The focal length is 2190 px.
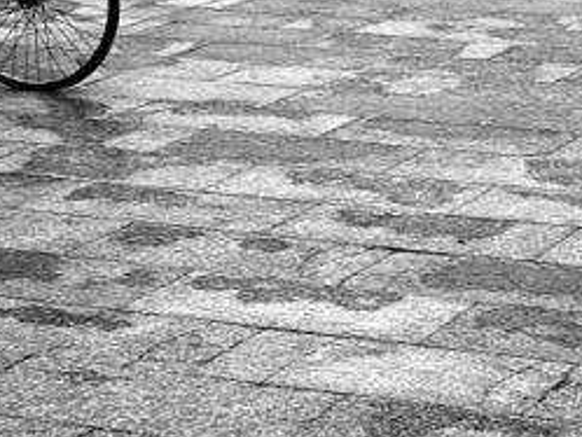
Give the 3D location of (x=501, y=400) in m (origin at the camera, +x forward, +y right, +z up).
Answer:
(5.38, 0.52, -0.45)

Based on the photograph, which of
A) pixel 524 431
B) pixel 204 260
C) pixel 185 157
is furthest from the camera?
pixel 185 157

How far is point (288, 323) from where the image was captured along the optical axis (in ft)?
19.8

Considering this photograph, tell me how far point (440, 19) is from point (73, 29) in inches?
82.3

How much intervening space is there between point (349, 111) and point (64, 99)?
47.6 inches

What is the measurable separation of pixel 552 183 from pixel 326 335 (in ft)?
6.14

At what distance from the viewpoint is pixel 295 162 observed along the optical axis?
7.93m

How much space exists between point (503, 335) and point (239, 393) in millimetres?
829

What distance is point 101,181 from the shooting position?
7.72 meters

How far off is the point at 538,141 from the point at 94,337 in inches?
108

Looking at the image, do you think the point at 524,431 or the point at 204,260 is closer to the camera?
the point at 524,431

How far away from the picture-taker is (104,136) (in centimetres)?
839

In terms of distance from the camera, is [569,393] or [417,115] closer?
[569,393]

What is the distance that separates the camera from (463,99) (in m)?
8.95

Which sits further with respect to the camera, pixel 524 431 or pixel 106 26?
pixel 106 26

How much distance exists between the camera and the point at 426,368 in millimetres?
5626

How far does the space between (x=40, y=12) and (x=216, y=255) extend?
3.01 meters

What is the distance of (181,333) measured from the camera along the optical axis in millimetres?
5978

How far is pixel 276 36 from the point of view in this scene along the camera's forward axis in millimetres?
10419

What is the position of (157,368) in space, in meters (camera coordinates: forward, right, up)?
(5.70, -0.35, -0.39)

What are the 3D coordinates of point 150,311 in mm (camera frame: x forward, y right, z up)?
(6177, -393, -263)

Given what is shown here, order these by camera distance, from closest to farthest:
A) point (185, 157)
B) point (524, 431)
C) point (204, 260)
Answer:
point (524, 431), point (204, 260), point (185, 157)

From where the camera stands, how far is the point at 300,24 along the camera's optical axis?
1072cm
